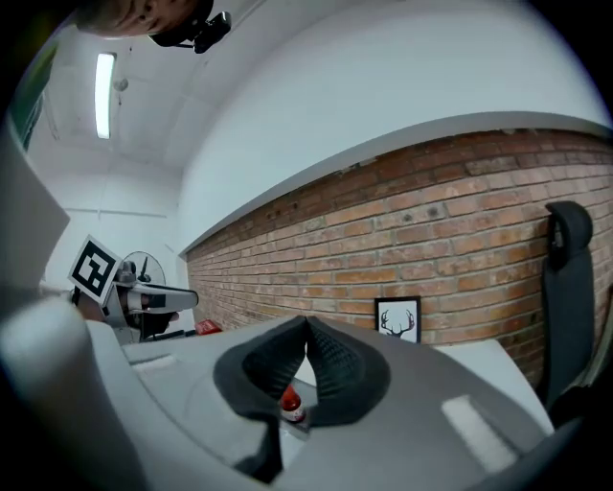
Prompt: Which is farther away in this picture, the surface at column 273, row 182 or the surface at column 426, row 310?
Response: surface at column 273, row 182

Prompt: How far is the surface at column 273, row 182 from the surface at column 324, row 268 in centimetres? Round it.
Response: 42

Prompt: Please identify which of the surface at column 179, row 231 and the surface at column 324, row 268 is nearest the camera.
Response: surface at column 324, row 268

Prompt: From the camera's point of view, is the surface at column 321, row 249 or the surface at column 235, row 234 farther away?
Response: surface at column 235, row 234

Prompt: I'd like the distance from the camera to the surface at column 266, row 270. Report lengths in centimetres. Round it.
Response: 80

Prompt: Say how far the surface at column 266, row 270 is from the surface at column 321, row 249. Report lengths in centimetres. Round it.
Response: 37

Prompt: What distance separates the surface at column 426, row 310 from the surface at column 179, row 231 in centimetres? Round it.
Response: 294

